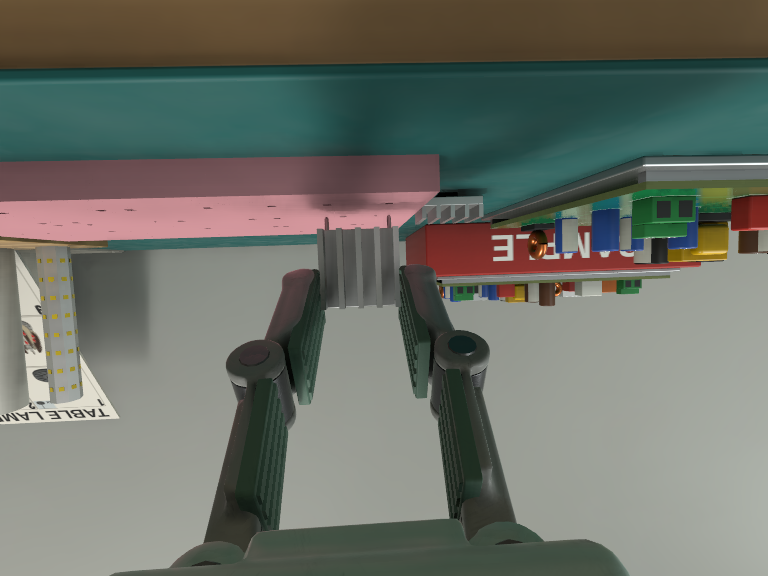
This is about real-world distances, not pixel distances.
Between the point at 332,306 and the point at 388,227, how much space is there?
1.47 inches

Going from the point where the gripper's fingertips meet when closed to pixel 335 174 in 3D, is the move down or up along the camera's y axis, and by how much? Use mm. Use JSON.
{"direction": "up", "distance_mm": 47}

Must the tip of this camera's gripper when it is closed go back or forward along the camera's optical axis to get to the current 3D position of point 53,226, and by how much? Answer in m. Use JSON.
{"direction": "forward", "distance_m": 0.046}

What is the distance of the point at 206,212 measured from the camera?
0.154m

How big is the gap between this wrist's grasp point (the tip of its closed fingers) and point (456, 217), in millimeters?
96

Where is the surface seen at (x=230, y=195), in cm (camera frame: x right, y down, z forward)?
(-4.9, -3.0, 12.1)

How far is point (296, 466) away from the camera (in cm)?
68.8

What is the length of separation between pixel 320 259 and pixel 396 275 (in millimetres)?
29

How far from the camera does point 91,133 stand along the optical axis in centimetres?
9.5

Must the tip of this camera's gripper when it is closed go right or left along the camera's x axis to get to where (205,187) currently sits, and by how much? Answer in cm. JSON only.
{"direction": "left", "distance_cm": 4.9}

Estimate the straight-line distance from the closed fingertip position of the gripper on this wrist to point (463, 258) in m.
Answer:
0.242

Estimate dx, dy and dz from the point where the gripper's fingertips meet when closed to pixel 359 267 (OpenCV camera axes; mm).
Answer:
(-1, -18, 5)

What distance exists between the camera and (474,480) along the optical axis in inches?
2.84

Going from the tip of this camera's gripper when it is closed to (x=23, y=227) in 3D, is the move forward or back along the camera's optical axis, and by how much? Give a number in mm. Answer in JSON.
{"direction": "forward", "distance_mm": 46}

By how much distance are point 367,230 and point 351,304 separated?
0.029m

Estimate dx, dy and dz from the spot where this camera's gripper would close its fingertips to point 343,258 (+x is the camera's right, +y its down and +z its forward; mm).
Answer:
(-7, -21, 8)

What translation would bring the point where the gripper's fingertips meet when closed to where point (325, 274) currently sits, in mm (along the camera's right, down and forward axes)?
(-14, -15, 7)

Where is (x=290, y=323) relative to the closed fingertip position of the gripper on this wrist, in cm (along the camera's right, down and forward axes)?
(-1.9, 0.0, -2.4)

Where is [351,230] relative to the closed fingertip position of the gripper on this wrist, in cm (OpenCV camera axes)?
(-0.4, -3.2, 1.0)

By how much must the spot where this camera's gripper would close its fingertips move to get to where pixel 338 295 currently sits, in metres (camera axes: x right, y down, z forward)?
(-0.009, -0.007, 0.011)
